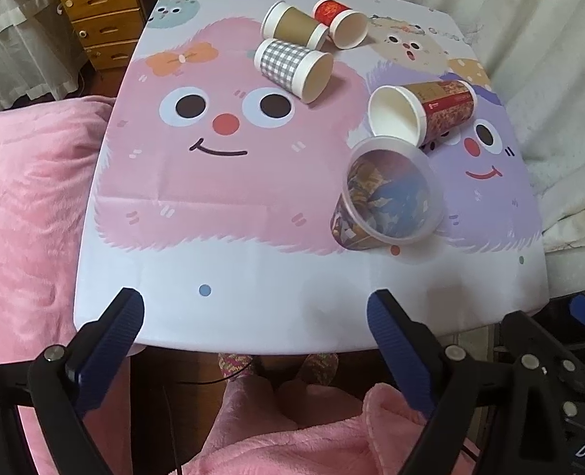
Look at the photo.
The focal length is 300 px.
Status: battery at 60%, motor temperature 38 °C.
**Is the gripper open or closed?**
The gripper is open.

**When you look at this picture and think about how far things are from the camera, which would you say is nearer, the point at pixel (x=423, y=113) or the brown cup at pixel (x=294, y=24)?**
The point at pixel (x=423, y=113).

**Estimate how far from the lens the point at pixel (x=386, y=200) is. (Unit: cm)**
30.9 centimetres.

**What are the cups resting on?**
A table with a cartoon-face cover

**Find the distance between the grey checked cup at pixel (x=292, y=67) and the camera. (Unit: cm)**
33.0 centimetres.

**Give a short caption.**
Several paper cups lie on a cartoon-patterned table in front of a robot gripper.

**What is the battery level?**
60%

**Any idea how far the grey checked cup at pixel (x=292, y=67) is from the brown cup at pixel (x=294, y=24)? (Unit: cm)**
10.4 centimetres.

